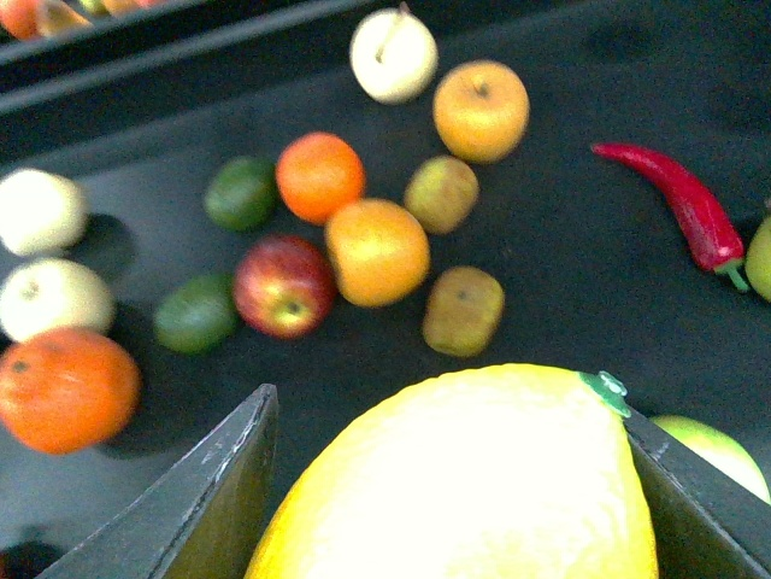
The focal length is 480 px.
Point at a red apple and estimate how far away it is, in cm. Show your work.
Location: (284, 290)
Opposite edges: (242, 259), (326, 315)
Apparent size = √((326 − 242)² + (315 − 259)²) = 101 px
Actual size ≈ 7.9 cm
Depth = focal length × actual size / apparent size = 480 × 7.9 / 101 = 37.5 cm
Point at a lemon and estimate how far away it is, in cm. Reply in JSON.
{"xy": [494, 471], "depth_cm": 6.8}
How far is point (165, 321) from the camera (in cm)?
39.9
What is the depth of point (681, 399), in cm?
33.7
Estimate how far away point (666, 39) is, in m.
0.522
